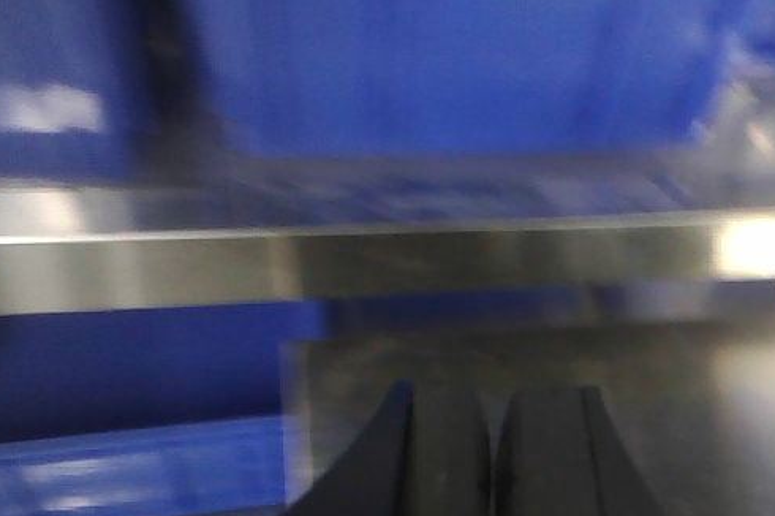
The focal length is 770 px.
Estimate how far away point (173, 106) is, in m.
0.471
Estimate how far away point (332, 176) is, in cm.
45.2
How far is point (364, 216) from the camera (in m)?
0.440
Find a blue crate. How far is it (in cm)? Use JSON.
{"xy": [351, 37], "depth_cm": 44.5}
